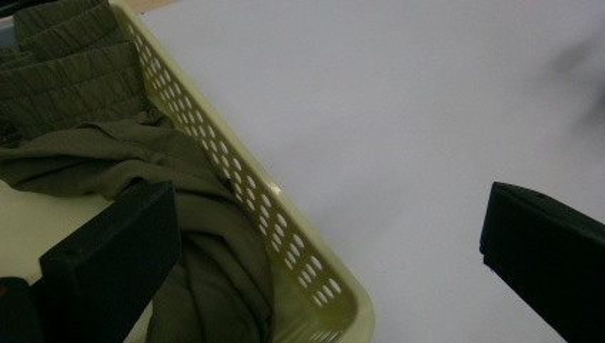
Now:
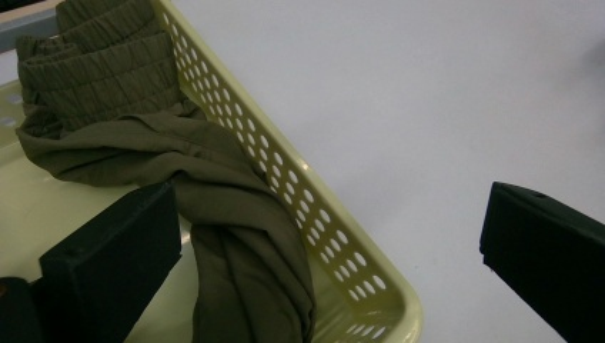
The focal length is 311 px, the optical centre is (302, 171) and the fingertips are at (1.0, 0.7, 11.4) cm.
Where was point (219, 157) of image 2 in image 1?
[181, 164]
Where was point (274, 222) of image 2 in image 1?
[232, 227]
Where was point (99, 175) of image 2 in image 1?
[59, 184]
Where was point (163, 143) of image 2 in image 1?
[123, 151]
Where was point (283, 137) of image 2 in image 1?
[240, 143]
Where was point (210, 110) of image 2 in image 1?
[178, 119]
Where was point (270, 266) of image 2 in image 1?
[227, 272]
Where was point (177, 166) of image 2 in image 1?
[135, 173]
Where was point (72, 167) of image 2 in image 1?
[30, 177]
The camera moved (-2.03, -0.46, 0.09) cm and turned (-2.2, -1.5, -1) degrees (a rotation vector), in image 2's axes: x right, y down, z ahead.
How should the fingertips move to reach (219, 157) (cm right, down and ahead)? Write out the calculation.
In image 1: (181, 164)
Lens distortion: small
Corrected for the turn = (181, 164) rotated by (2.2, 1.5, 1) degrees = (190, 150)
Parallax in x = 190 - 219 = -29 px
Pixels from centre = 190 - 302 = -112 px
Depth = (focal length * move right - pixels from centre * move ahead) / parallax = (311 * (-2.03) - (-112) * 0.09) / (-29) = (-631.33 - (-10.08)) / (-29) = -621.25 / (-29) = 21.4 cm
Right of the camera = (x - centre x) * depth / focal length = (219 - 302) * 21.4 / 311 = -5.7 cm
Down from the camera = (y - centre y) * depth / focal length = (157 - 171) * 21.4 / 311 = -1.0 cm
Offset = (right, down, depth) - fingertips = (-5.7, -1.0, 21.4) - (1.0, 0.7, 11.4) = (-6.7, -1.7, 10.0) cm
If I closed now, would that point be between the fingertips? no
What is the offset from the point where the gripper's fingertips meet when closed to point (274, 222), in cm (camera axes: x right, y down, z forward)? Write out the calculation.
In image 1: (232, 227)
Lens distortion: small
Corrected for the turn = (232, 227) rotated by (2.2, 1.5, 1) degrees = (240, 213)
Parallax in x = 240 - 274 = -34 px
Pixels from centre = 240 - 302 = -62 px
Depth = (focal length * move right - pixels from centre * move ahead) / parallax = (311 * (-2.03) - (-62) * 0.09) / (-34) = (-631.33 - (-5.58)) / (-34) = -625.75 / (-34) = 18.4 cm
Right of the camera = (x - centre x) * depth / focal length = (274 - 302) * 18.4 / 311 = -1.7 cm
Down from the camera = (y - centre y) * depth / focal length = (222 - 171) * 18.4 / 311 = 3.0 cm
Offset = (right, down, depth) - fingertips = (-1.7, 3.0, 18.4) - (1.0, 0.7, 11.4) = (-2.7, 2.3, 7.0) cm
If I closed now, would that point be between the fingertips? no
